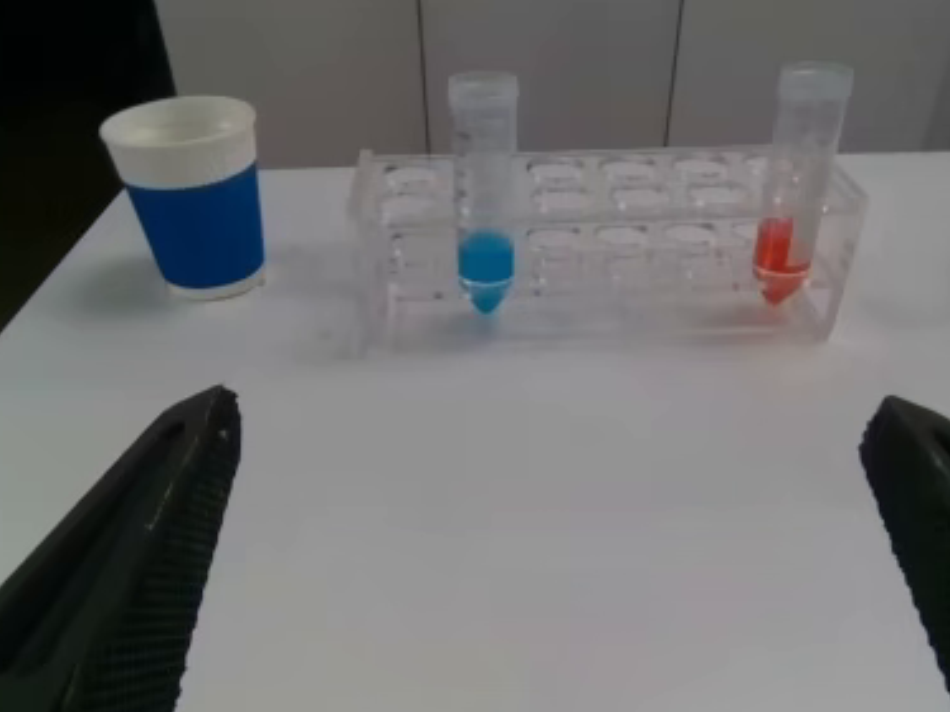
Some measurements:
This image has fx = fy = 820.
What's the z-distance of the blue-sleeved paper cup @ (198, 226) from the camera? No need to be exact. Tell me briefly. -> The range from the camera to the blue-sleeved paper cup @ (198, 226) is 17 in.
Is the width of the blue-sleeved paper cup @ (198, 226) above 4 in? (Y/N) -> N
how long is the blue-sleeved paper cup @ (198, 226)
No need to be exact. Tell me briefly. -> The estimated length of the blue-sleeved paper cup @ (198, 226) is 4 in.
